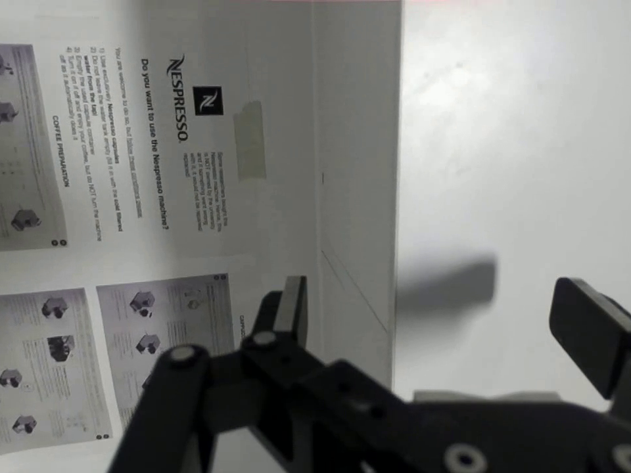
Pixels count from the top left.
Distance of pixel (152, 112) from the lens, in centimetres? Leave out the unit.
40.2
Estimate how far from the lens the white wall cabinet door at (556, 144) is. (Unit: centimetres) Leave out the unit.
16.5
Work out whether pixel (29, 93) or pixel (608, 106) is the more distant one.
pixel (29, 93)
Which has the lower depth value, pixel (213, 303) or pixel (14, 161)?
pixel (14, 161)
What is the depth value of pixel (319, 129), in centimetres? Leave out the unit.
42.3
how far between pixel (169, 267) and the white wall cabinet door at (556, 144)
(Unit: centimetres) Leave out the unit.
36.6
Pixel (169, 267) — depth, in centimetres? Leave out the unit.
44.2
